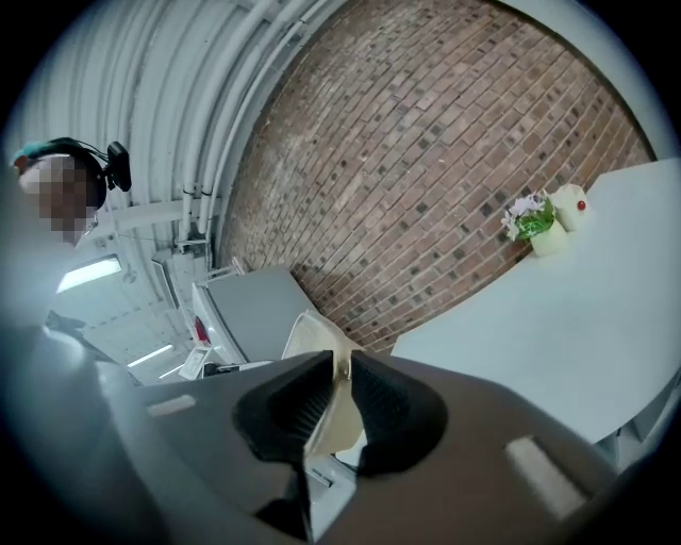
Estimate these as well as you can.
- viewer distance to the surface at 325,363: 9.8 cm
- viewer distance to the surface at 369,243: 72.0 cm
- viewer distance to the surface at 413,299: 67.7 cm
